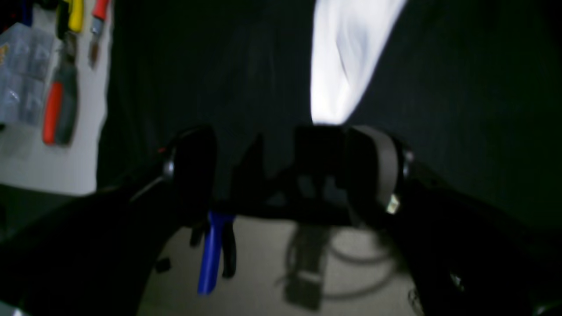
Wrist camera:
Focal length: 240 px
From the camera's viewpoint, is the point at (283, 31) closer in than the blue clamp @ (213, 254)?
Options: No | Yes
Yes

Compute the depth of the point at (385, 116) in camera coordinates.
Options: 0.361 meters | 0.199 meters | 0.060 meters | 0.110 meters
0.199 meters

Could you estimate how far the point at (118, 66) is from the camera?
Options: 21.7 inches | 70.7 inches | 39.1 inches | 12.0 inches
12.0 inches

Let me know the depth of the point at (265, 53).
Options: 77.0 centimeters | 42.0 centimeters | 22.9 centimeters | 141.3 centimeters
22.9 centimeters

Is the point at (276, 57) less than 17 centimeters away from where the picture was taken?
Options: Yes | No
No

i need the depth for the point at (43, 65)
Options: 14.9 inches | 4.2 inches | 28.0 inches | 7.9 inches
14.9 inches

